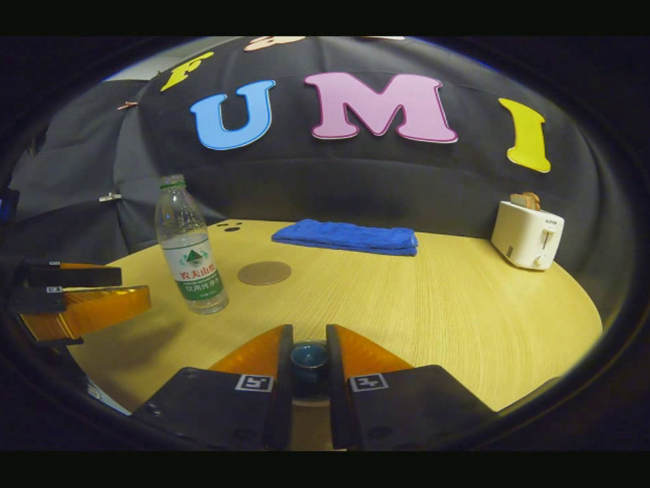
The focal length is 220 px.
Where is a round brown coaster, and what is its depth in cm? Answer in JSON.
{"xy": [265, 272], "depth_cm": 41.6}
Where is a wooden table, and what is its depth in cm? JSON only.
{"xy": [449, 305], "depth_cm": 27.7}
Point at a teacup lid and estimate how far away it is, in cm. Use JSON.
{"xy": [308, 356], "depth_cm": 10.5}
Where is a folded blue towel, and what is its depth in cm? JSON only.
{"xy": [347, 238], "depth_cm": 53.0}
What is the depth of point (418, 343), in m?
0.217
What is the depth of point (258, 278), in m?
0.394
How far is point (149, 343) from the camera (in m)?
0.211
